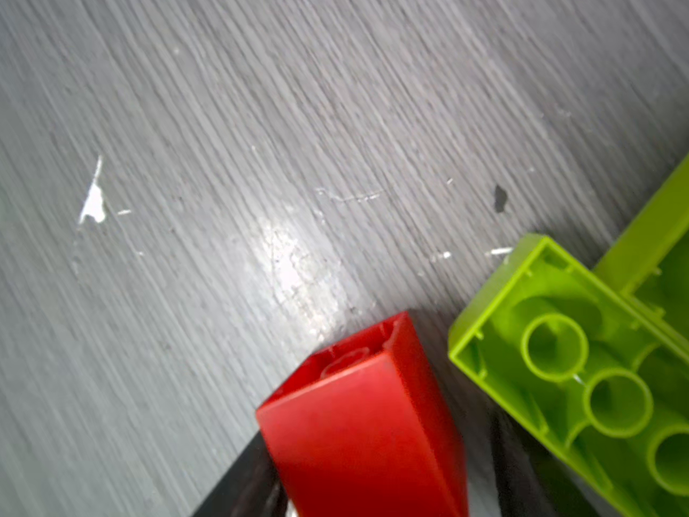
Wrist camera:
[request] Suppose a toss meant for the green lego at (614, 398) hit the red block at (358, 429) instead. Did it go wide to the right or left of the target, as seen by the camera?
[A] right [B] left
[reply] [B]
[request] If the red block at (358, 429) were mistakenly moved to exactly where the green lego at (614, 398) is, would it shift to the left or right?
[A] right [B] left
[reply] [A]
